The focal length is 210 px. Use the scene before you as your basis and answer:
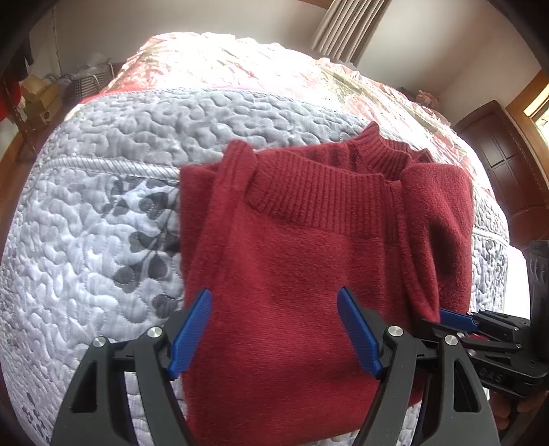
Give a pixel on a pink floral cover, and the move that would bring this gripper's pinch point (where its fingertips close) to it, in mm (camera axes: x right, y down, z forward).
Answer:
(274, 69), offset (4, -705, 534)

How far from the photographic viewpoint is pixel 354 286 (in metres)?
0.17

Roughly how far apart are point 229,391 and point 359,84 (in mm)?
1139

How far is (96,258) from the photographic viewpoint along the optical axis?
13.5cm

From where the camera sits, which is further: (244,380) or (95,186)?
(95,186)

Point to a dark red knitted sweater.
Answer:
[308,260]

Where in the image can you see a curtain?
(347,27)

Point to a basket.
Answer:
(85,82)

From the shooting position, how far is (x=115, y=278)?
0.14 meters

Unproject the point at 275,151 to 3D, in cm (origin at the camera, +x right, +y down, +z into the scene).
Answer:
(0.2, -8.0, 19.6)

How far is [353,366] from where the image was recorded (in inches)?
5.88

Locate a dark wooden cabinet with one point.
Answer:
(497, 161)

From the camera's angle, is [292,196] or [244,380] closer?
[244,380]

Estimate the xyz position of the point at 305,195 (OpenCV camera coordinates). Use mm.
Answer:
(29, -35, 192)

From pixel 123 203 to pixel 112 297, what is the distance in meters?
0.09

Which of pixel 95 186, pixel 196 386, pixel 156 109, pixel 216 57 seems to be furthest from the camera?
pixel 216 57

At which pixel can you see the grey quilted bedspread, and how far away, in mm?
[102, 213], 153 mm

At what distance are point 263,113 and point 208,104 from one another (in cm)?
7.0

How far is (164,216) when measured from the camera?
0.569 ft

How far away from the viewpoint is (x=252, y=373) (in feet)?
0.42

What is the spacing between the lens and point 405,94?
3.830 ft

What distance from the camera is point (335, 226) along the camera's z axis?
18.8 cm

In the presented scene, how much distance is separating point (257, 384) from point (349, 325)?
88mm
